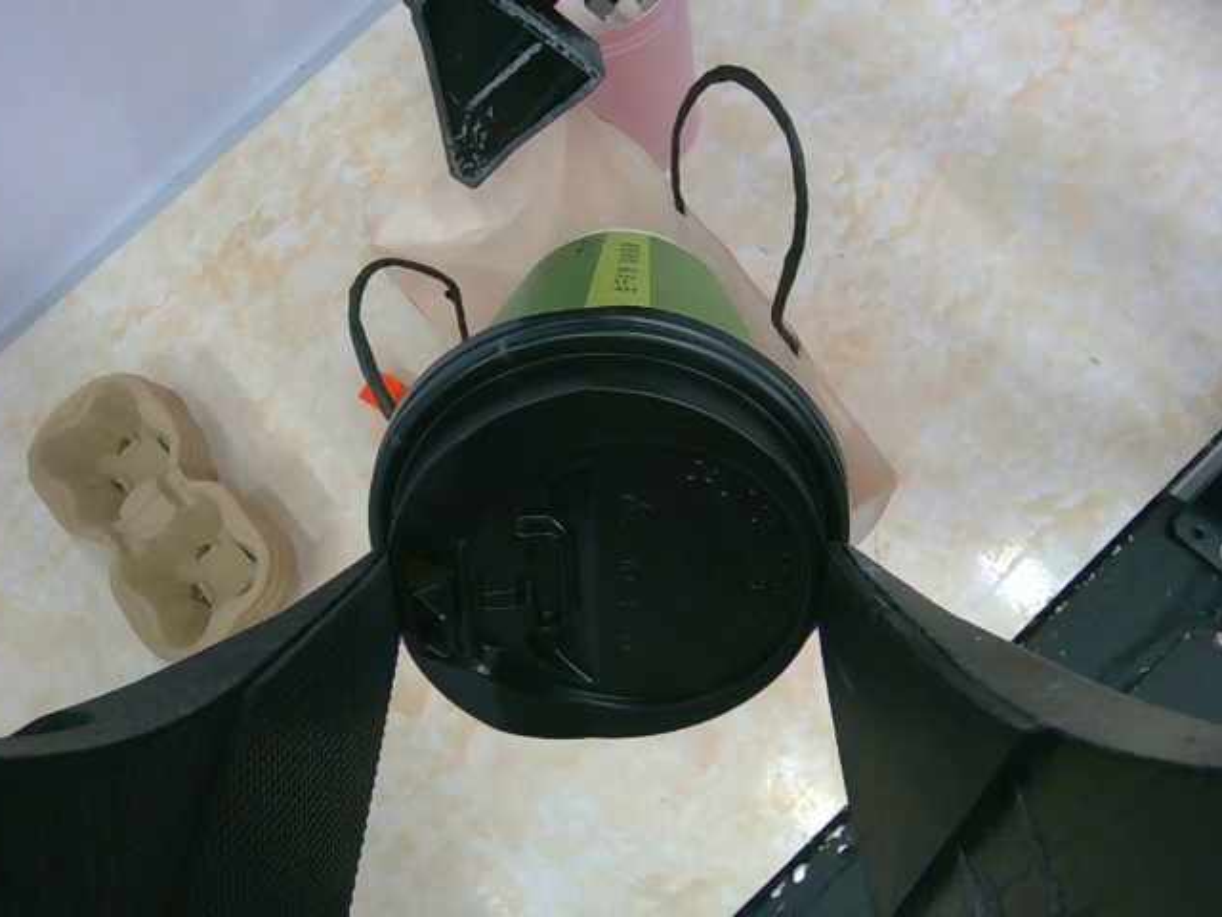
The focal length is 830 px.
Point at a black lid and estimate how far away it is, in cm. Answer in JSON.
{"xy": [608, 497], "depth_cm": 13.3}
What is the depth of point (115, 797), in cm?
6.0
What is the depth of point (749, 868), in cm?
50.9
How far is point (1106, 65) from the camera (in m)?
0.602
